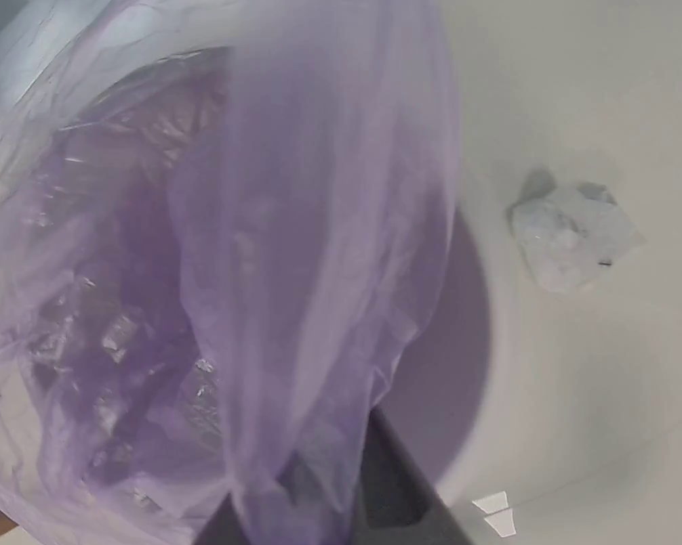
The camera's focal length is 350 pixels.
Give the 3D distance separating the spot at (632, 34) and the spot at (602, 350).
39 cm
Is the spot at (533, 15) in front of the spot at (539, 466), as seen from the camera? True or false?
true
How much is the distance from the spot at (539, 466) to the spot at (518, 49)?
49 cm
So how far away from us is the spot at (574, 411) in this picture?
36 cm
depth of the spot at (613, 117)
32 cm
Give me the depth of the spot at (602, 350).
35 cm
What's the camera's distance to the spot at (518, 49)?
32 cm
